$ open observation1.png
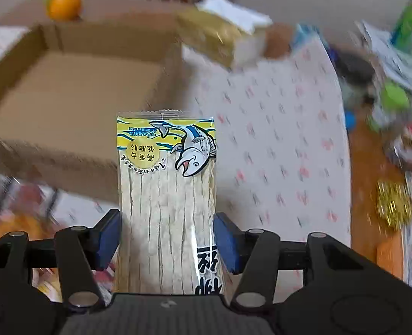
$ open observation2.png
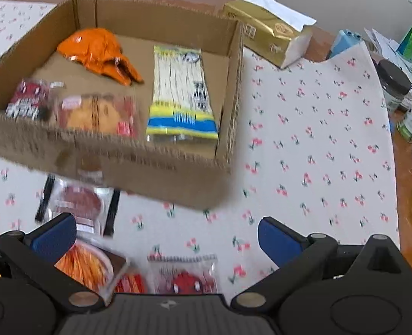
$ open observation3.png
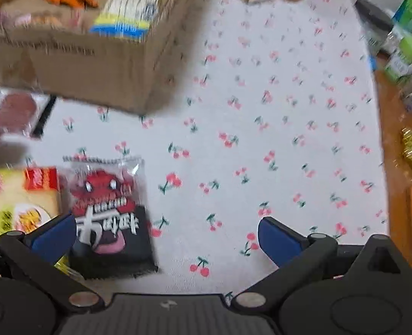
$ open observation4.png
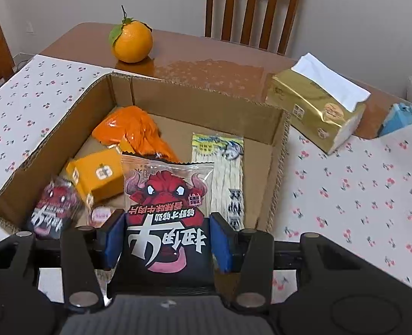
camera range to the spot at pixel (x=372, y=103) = 19 in
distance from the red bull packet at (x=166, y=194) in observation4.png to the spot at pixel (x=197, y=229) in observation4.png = 1 in
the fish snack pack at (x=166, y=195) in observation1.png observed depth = 6 in
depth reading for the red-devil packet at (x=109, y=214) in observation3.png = 7 in
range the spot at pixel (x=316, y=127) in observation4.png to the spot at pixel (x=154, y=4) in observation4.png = 45 in
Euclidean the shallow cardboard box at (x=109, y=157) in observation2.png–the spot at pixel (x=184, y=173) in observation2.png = 2 in
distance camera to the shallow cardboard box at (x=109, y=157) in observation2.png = 8 in
